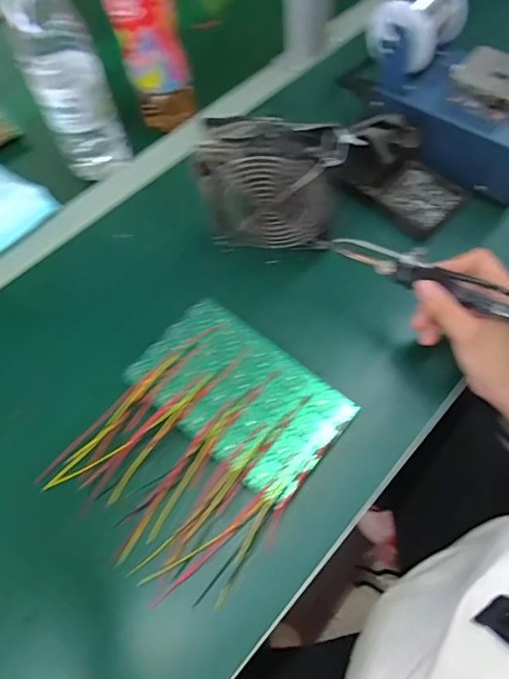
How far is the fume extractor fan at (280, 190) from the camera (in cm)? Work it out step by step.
Endpoints: (197, 144), (365, 144)
True size ≈ 16.0 cm
Size in the image = 365 - 197 = 168 px
Focal length ≈ 470 px
Distance from the camera = focal length * true size / size in the image = 470 * 16.0 / 168 = 44.8 cm
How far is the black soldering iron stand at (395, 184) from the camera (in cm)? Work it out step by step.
Endpoints: (349, 126), (445, 222)
True size ≈ 14.0 cm
Size in the image = sqrt((445 - 349)^2 + (222 - 126)^2) = 136 px
Distance from the camera = focal length * true size / size in the image = 470 * 14.0 / 136 = 48.4 cm
